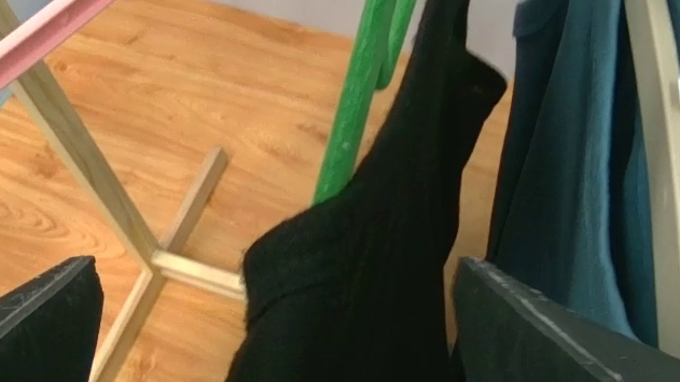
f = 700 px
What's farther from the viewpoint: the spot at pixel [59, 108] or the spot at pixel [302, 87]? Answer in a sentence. The spot at pixel [302, 87] is deeper.
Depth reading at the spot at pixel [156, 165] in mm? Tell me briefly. Approximately 710 mm.
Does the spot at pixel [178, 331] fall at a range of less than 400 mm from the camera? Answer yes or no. No
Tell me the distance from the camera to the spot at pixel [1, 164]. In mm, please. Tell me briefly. 724 mm.
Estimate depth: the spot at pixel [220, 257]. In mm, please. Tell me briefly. Approximately 649 mm.
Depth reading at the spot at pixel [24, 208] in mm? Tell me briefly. Close to 693 mm.
